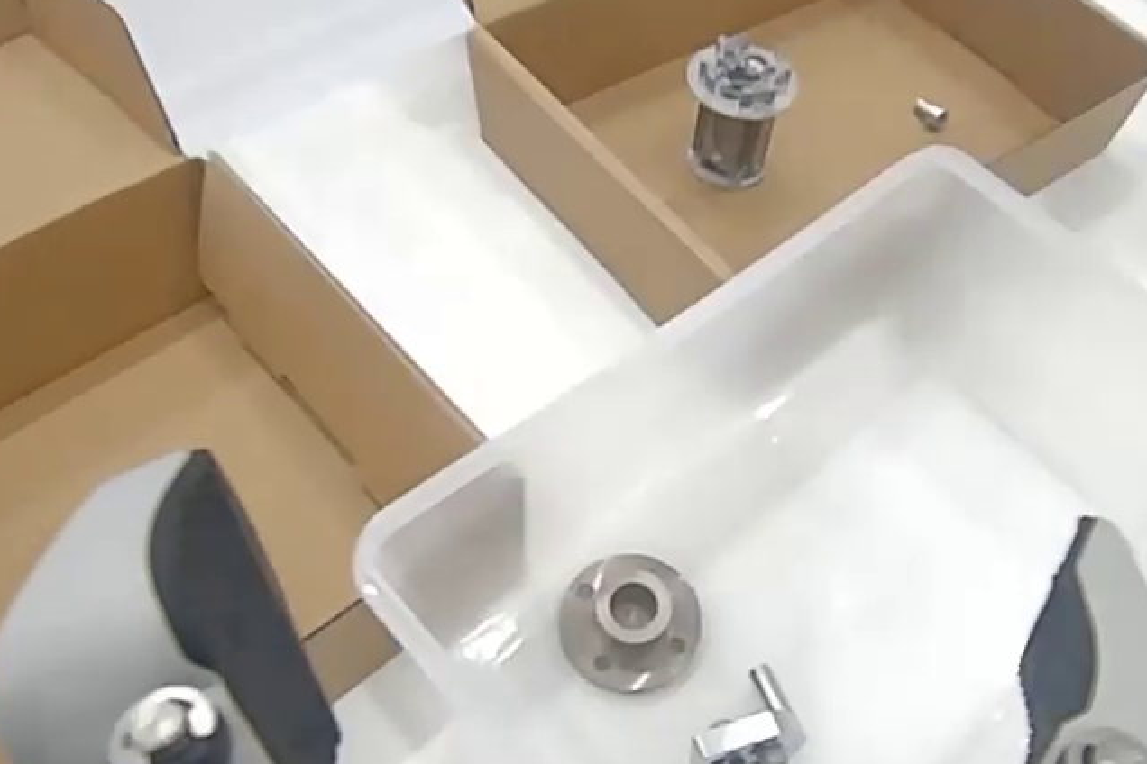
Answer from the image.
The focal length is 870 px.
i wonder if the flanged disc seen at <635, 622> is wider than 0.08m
No.

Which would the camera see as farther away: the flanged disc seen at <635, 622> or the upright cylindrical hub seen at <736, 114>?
The upright cylindrical hub is further away.

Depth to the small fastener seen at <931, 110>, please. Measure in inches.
It's about 19.8in away.

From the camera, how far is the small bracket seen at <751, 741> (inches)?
The camera is 12.3in from the small bracket seen at <751, 741>.

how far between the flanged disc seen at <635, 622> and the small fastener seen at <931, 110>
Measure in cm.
roughly 36.7cm

